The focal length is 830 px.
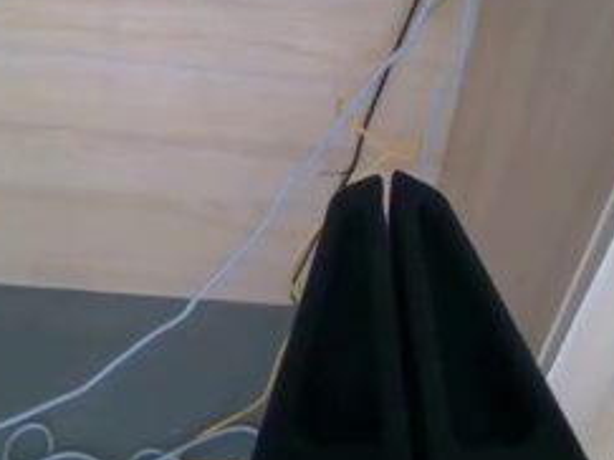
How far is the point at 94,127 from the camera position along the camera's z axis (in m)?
1.068

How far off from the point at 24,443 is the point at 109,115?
0.452 meters

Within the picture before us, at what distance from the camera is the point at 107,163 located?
3.641 ft

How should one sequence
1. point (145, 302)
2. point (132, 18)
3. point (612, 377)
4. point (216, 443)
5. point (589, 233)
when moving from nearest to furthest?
point (589, 233) < point (612, 377) < point (132, 18) < point (216, 443) < point (145, 302)

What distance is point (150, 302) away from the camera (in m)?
1.274

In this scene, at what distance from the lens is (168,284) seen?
1.272 metres

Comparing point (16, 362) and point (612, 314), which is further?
point (16, 362)

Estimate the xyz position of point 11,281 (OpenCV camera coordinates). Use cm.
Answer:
(-44.8, 8.1, 129.1)

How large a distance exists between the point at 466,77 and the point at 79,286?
0.685 m

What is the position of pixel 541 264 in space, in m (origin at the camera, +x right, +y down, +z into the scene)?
(0.168, 0.026, 0.601)

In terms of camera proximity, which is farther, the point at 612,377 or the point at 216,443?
the point at 216,443

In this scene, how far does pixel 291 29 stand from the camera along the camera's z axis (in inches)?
37.28

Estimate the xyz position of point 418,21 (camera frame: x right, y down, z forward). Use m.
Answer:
(0.120, -0.223, 0.909)

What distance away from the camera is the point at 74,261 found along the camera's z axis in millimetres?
1252

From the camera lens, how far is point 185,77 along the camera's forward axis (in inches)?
39.51

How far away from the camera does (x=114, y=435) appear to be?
1.136m

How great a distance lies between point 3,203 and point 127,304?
23.2 cm

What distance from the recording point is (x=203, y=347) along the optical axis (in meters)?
1.229

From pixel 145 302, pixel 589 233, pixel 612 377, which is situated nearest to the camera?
pixel 589 233

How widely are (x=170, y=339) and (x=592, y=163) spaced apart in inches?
32.86

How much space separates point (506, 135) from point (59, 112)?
1.922 ft

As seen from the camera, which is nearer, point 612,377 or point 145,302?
point 612,377

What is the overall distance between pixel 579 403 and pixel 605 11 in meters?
0.266
